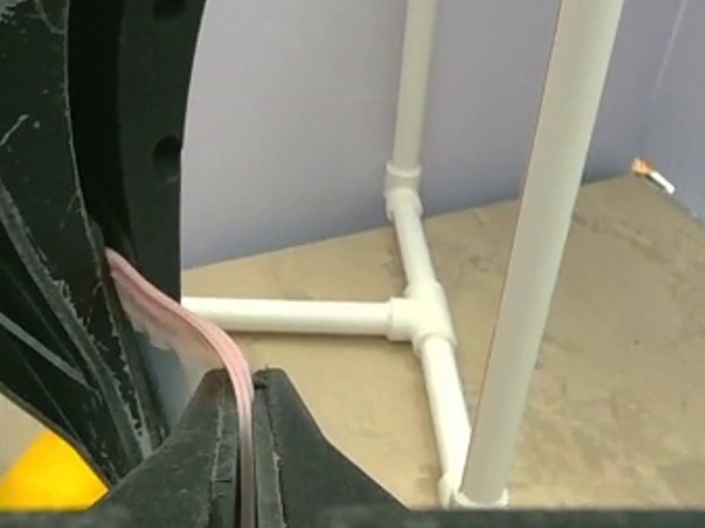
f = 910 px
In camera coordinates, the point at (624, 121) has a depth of 96.6 centimetres.
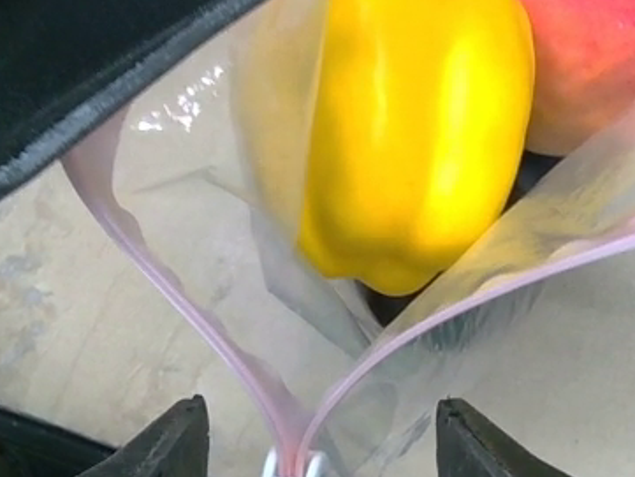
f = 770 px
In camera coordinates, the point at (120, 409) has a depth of 40.0 centimetres.
